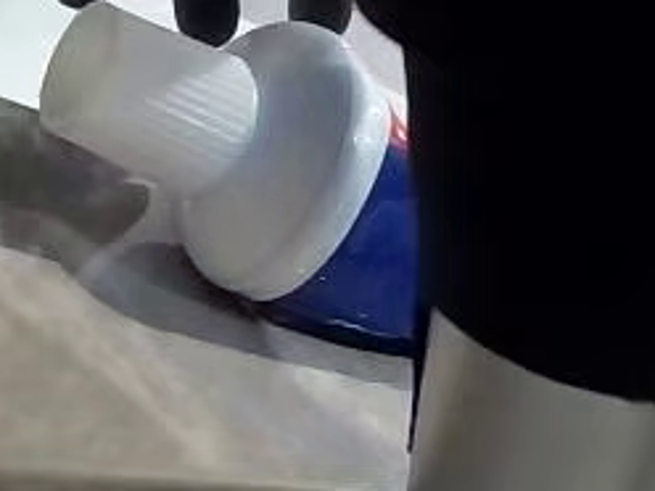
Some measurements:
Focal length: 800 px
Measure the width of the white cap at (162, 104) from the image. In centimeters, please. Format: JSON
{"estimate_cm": 2.0}

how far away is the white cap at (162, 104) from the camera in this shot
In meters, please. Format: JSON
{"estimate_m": 0.112}

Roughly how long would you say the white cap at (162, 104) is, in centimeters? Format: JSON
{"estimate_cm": 3.0}

